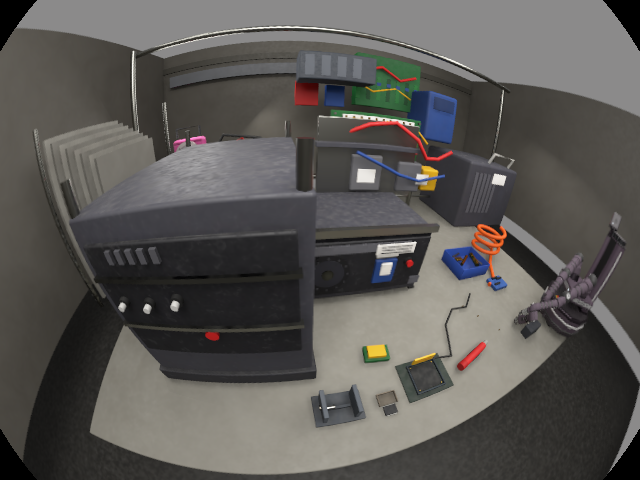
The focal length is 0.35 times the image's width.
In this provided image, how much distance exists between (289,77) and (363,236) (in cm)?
329.8

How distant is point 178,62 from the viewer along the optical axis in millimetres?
2437

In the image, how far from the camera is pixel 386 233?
1335mm

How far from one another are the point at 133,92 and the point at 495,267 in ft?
14.48

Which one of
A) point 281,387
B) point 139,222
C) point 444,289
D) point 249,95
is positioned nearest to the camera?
point 139,222

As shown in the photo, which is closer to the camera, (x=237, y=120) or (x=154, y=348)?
(x=154, y=348)

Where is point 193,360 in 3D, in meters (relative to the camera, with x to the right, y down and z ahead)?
(-0.627, 0.597, 0.874)

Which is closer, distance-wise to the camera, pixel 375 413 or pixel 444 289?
pixel 375 413

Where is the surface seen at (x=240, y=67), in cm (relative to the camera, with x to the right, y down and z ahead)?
(-128.5, -278.7, 270.2)

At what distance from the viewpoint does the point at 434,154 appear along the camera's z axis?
290.0 centimetres

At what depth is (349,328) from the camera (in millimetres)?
1401

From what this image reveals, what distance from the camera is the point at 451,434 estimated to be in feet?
3.80

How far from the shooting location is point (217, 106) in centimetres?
307.7

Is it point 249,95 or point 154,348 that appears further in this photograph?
point 249,95

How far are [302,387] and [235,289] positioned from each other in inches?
30.78

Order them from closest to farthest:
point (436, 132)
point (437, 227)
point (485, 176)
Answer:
point (437, 227) < point (485, 176) < point (436, 132)

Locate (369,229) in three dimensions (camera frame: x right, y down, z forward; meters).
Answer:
(0.292, -0.062, 1.297)

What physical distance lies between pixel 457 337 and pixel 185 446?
1817 mm

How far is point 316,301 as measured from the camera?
160.3 centimetres

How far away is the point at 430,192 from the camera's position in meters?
3.14

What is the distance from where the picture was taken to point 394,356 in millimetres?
1207

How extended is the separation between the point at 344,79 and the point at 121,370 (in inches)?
130.22

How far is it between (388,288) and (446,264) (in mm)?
808
